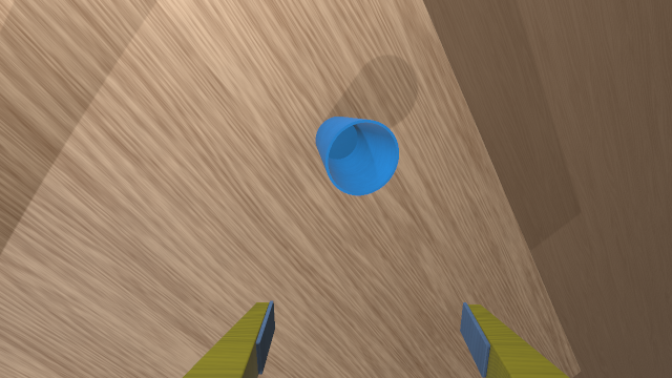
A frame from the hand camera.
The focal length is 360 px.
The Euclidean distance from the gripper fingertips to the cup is 345 mm.
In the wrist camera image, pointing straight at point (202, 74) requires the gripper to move up.
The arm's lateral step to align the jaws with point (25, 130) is 344 mm left.
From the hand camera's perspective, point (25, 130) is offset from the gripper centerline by 44 mm up.
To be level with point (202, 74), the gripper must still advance 296 mm.
